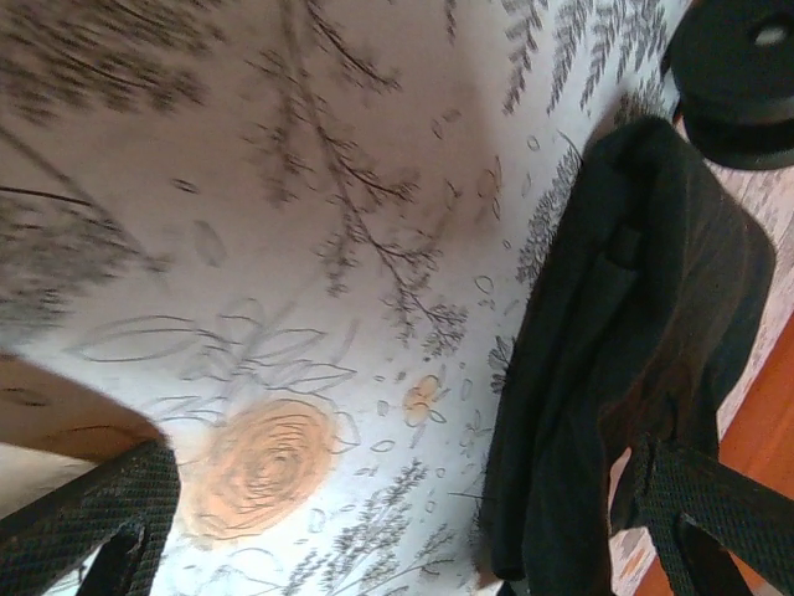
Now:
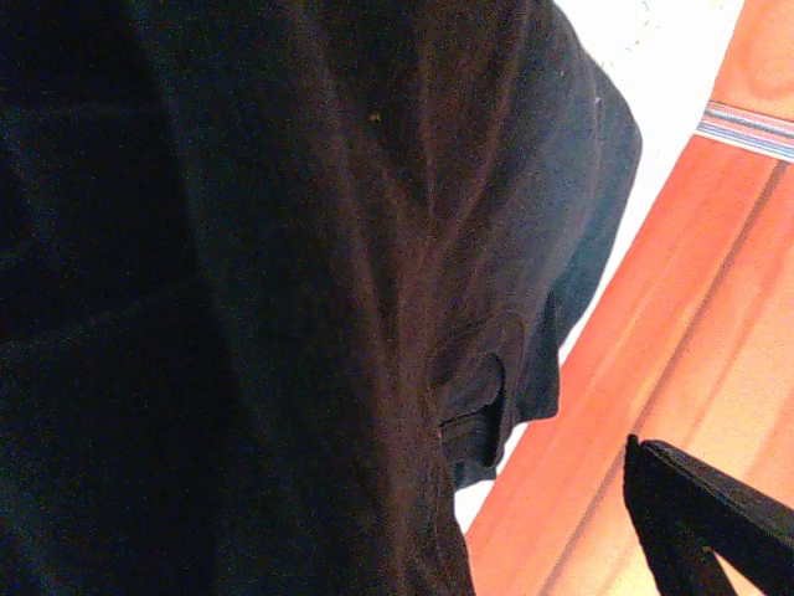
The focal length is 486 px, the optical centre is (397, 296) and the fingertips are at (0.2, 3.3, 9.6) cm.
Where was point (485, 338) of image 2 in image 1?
[668, 375]
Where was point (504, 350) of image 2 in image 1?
[679, 393]
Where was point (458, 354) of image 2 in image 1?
[656, 378]
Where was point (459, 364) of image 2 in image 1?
[655, 387]
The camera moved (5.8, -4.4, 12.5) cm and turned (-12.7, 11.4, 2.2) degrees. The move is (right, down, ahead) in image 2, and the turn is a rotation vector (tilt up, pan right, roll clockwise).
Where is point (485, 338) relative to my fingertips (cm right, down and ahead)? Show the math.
Same point in image 1: (668, 375)
Lens distortion: small
Corrected for the turn = (668, 375) rotated by (12.7, -11.4, -2.2) degrees = (551, 256)
Parallax in y = 256 - 338 = -82 px
Pixels from centre = 256 - 296 = -40 px
Depth = (focal length * move down - pixels from centre * move ahead) / parallax = (486 * (-4.4) - (-40) * 12.5) / (-82) = (-2138.4 - (-500)) / (-82) = -1638.4 / (-82) = 20.0 cm
Right of the camera = (x - centre x) * depth / focal length = (485 - 397) * 20.0 / 486 = 3.6 cm
Down from the camera = (y - centre y) * depth / focal length = (338 - 296) * 20.0 / 486 = 1.7 cm
From the fingertips = (right, down, depth) - fingertips = (3.6, 1.7, 20.0) - (0.2, 3.3, 9.6) = (3.4, -1.6, 10.4) cm
Between the fingers? no
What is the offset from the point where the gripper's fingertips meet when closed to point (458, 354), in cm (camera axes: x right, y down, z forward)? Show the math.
Same point in image 1: (656, 378)
Lens distortion: small
Corrected for the turn = (656, 378) rotated by (12.7, -11.4, -2.2) degrees = (541, 260)
Parallax in y = 260 - 354 = -94 px
Pixels from centre = 260 - 296 = -36 px
Depth = (focal length * move down - pixels from centre * move ahead) / parallax = (486 * (-4.4) - (-36) * 12.5) / (-94) = (-2138.4 - (-450)) / (-94) = -1688.4 / (-94) = 18.0 cm
Right of the camera = (x - centre x) * depth / focal length = (458 - 397) * 18.0 / 486 = 2.3 cm
Down from the camera = (y - centre y) * depth / focal length = (354 - 296) * 18.0 / 486 = 2.1 cm
From the fingertips = (right, down, depth) - fingertips = (2.3, 2.1, 18.0) - (0.2, 3.3, 9.6) = (2.1, -1.2, 8.4) cm
Between the fingers? no
